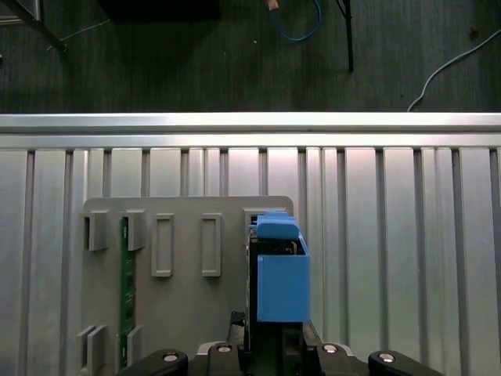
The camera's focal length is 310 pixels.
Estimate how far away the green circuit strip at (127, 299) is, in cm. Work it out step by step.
True size ≈ 12.0 cm
Opposite edges: (127, 352), (128, 218)
Size in pixels = sqrt((128 - 127)^2 + (352 - 218)^2) = 134 px
Depth = focal length * true size / size in pixels = 310 * 12.0 / 134 = 27.8 cm
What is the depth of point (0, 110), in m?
1.149
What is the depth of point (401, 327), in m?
0.307
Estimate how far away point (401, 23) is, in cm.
118.8
